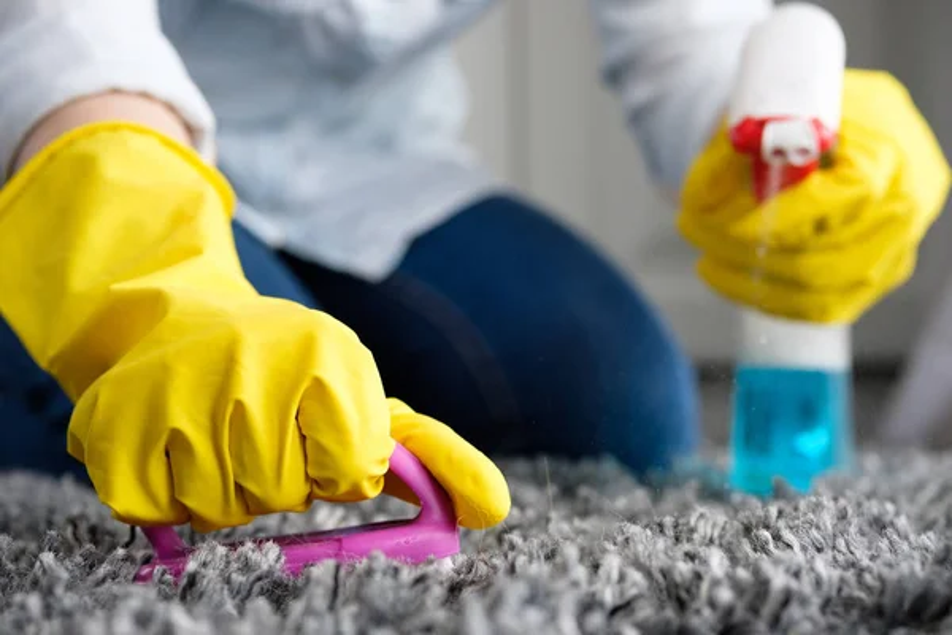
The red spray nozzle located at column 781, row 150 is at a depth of 934 millimeters.
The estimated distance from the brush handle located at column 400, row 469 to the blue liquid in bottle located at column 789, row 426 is 368 millimeters.
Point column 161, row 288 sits 788 millimeters from the camera.
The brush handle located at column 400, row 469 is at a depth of 762 millimeters.
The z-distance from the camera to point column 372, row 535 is 777 millimeters.
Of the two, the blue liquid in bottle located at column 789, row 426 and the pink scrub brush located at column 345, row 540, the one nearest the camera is the pink scrub brush.
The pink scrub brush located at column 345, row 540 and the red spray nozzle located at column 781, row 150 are 327 millimeters apart.
